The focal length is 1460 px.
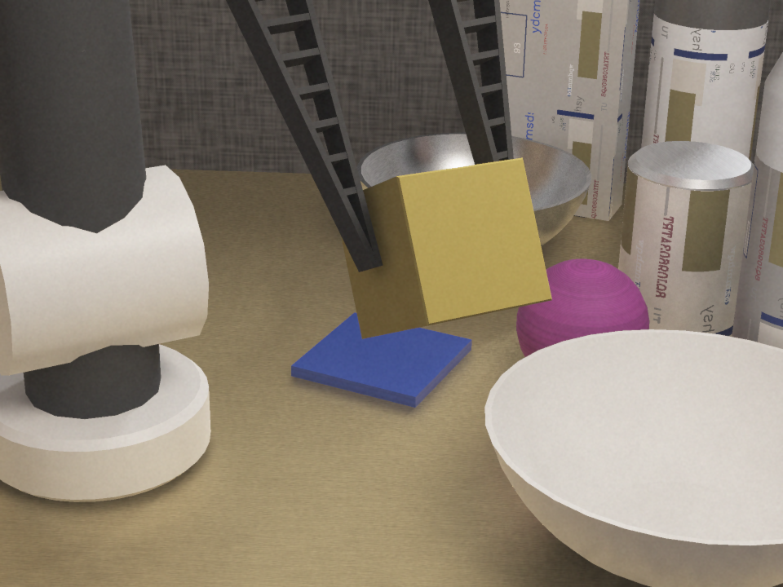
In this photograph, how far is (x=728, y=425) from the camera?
74.2 cm

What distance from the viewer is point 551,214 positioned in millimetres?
931

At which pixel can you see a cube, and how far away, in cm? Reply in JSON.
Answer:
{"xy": [449, 248], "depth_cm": 35.9}

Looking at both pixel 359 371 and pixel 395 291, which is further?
pixel 359 371

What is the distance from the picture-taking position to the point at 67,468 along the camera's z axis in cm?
69.8

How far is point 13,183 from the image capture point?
0.678 meters

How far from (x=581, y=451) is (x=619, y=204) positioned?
0.375 m

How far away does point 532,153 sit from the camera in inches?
40.94

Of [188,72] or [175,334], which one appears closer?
[175,334]

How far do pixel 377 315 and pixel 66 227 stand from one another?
1.096 feet

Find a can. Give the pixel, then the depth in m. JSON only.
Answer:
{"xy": [686, 232], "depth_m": 0.826}

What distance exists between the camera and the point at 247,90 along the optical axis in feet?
4.616

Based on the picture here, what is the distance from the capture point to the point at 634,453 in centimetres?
74.0

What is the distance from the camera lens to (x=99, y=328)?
0.687 meters

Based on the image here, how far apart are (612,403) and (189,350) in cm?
25.8

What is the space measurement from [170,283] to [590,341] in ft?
0.704

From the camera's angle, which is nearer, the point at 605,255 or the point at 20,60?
the point at 20,60

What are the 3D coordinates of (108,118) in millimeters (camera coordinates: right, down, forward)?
(-129, -80, 669)

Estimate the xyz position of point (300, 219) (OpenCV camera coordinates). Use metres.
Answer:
(-0.065, -0.053, 1.042)
